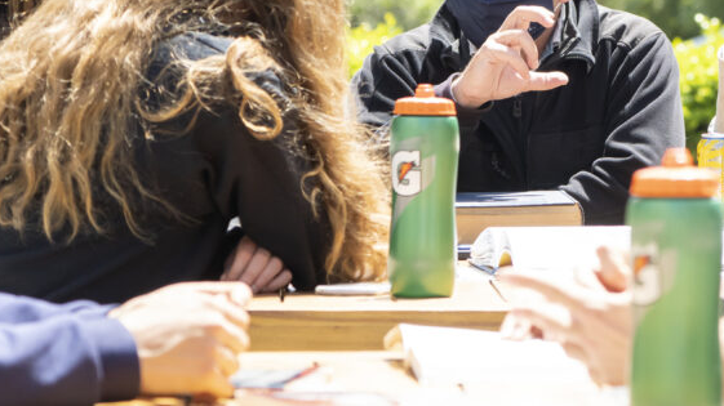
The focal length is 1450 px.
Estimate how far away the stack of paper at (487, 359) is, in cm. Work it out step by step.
Edges: (388, 348), (580, 364)
Real span ≈ 29.5 cm
Apparent span = √((580 - 388)² + (364 - 348)²) = 193 px
Depth = focal length · real span / apparent span = 1450 · 29.5 / 193 = 221.6 cm
